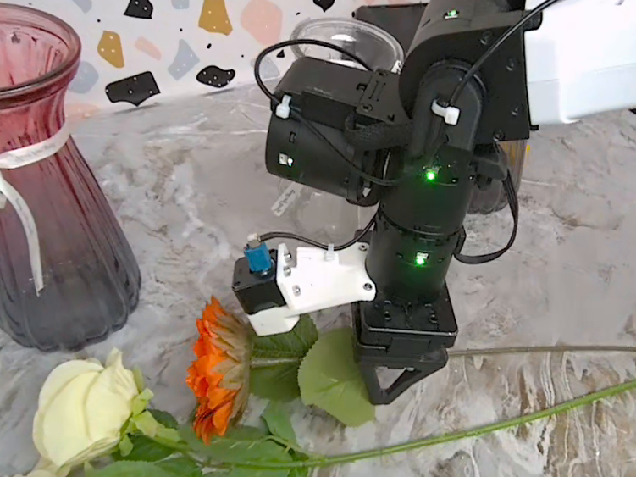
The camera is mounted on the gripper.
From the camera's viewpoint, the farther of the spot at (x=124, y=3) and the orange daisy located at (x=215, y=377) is the spot at (x=124, y=3).
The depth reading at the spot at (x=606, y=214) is 24.3 inches.
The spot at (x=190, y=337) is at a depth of 19.5 inches.
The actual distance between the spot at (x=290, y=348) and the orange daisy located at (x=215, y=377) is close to 2.6 inches.
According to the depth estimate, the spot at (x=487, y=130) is 10.6 inches from the camera.
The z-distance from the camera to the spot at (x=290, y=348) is 16.7 inches.
